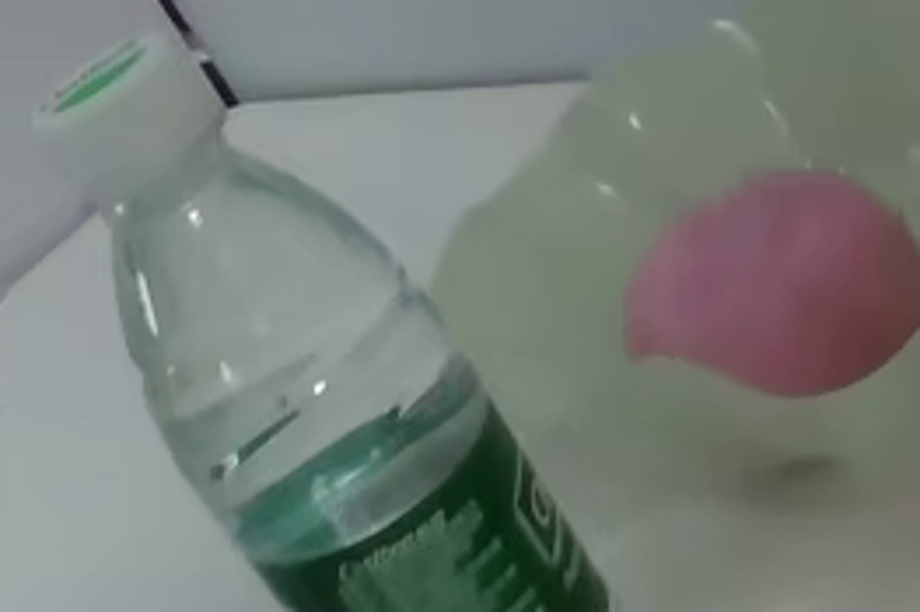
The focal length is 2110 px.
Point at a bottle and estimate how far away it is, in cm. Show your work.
Location: (348, 449)
Edges: (214, 515), (461, 356)
Span in pixels = sqrt((461 - 214)**2 + (515 - 356)**2) = 294 px
True span ~ 5.7 cm
Depth = focal length * true span / span in pixels = 2110 * 5.7 / 294 = 40.9 cm
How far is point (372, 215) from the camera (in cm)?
77.5
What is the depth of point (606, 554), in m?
0.513
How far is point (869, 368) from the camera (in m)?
0.466
